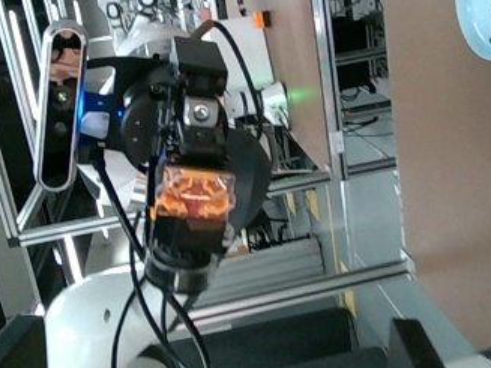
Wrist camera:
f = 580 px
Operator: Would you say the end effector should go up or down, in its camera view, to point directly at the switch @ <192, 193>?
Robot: Move the hand up.
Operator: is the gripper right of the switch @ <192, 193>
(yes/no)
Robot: yes
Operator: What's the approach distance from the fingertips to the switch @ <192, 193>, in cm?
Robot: That'd be 11.8 cm.
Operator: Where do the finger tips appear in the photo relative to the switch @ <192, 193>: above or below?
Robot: In the photo, the finger tips are below the switch @ <192, 193>.
